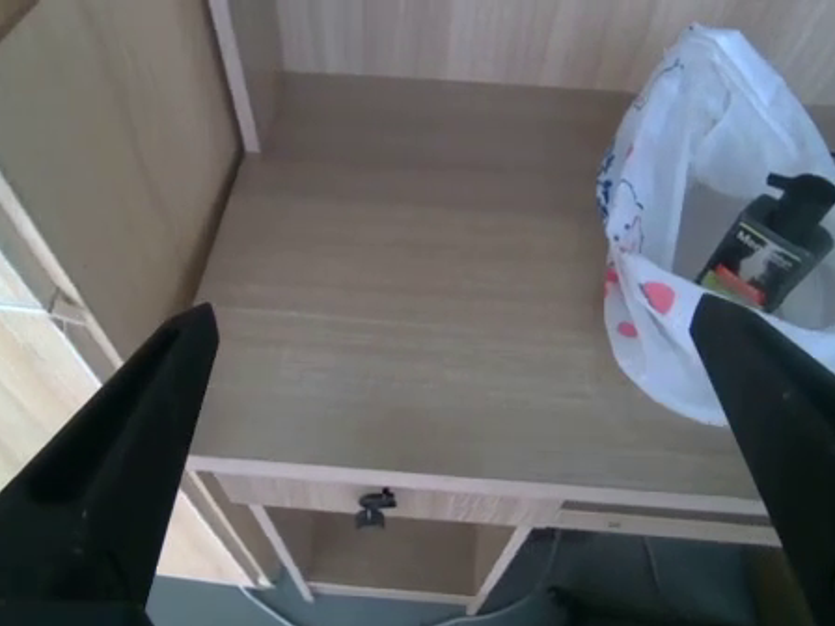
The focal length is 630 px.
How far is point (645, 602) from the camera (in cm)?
101.9
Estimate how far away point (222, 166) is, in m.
0.568
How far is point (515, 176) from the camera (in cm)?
59.3
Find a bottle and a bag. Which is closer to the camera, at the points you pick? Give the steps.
Bottle: at (774, 244), depth ≈ 42.9 cm
Bag: at (716, 129), depth ≈ 55.1 cm
Depths: 42.9 < 55.1
Closer: bottle
